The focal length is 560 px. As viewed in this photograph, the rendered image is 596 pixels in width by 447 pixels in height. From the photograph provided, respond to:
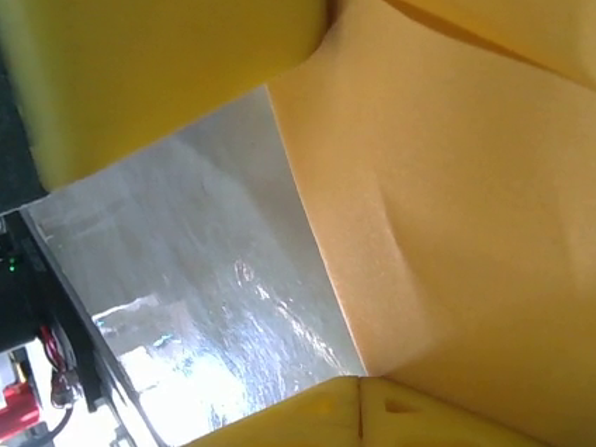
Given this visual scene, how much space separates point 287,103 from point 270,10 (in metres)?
0.024

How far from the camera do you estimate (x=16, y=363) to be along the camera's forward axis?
0.847 meters

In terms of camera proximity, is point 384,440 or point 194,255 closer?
point 384,440

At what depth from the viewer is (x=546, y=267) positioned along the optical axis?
59 millimetres

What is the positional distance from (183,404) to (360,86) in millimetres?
166

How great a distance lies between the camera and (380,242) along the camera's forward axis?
82 millimetres

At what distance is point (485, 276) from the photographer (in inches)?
2.65

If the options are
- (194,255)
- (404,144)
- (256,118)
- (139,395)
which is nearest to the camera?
(404,144)

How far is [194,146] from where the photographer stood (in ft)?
0.425

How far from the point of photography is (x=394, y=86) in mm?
70

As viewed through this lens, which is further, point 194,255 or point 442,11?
point 194,255

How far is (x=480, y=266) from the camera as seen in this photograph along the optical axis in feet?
0.221

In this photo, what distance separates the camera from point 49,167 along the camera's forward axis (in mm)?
64

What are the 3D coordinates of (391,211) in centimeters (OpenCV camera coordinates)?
(1.3, -0.2, 7.8)

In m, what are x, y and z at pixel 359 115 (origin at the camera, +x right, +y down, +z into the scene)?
(0.009, -0.015, 0.077)

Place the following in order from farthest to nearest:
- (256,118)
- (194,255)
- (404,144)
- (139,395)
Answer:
(139,395), (194,255), (256,118), (404,144)

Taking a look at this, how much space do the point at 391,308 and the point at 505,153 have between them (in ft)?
0.112

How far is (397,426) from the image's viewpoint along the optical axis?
73mm

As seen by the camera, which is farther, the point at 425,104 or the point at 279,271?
the point at 279,271

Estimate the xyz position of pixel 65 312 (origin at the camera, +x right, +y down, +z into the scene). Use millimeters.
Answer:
(-145, 55, 365)

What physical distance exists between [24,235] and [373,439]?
383mm

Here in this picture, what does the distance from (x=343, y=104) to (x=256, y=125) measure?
0.093 feet
